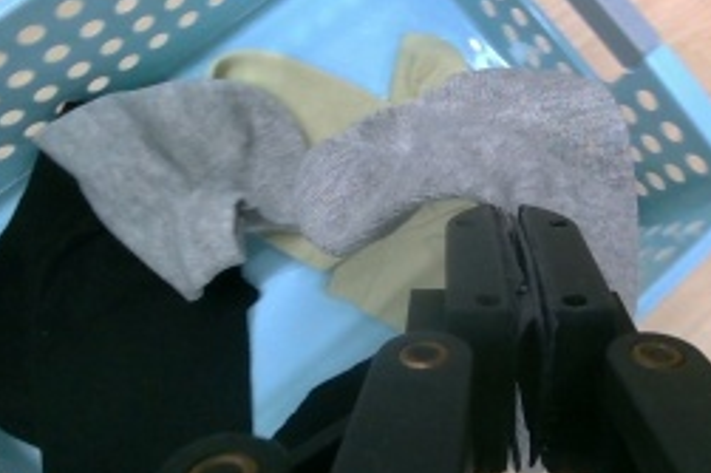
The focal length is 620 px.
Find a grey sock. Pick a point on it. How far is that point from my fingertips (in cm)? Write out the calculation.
Where the fingertips would meet: at (500, 259), depth ≈ 11.4 cm
Grey sock: at (182, 151), depth ≈ 24.4 cm
Ahead = object depth - fingertip depth = 24.4 - 11.4 = 13.0 cm
Right of the fingertips ≈ -11.5 cm
Down from the fingertips ≈ -3.4 cm
Straight-line distance = sqrt(ahead^2 + right^2 + down^2) = sqrt(13.0^2 + (-11.5)^2 + (-3.4)^2) = 17.7 cm
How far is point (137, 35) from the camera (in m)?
0.24
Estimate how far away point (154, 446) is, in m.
0.25
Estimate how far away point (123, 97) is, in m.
0.23
